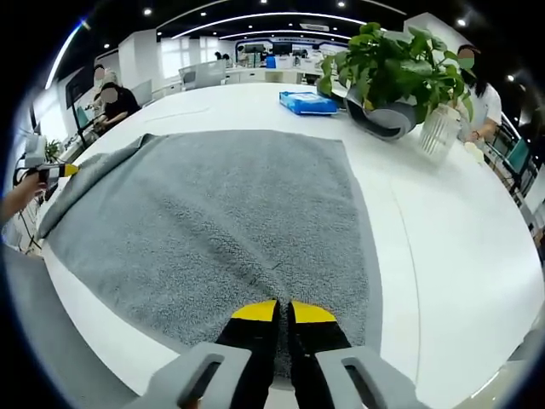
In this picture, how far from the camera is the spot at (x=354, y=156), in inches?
approximately 10.1 in

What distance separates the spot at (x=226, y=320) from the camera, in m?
approximately 0.102 m

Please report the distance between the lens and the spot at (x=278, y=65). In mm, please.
approximately 2212 mm

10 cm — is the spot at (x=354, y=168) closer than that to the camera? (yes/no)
no

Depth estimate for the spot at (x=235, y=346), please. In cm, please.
approximately 6.1 cm

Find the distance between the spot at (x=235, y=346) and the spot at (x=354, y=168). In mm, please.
approximately 245 mm

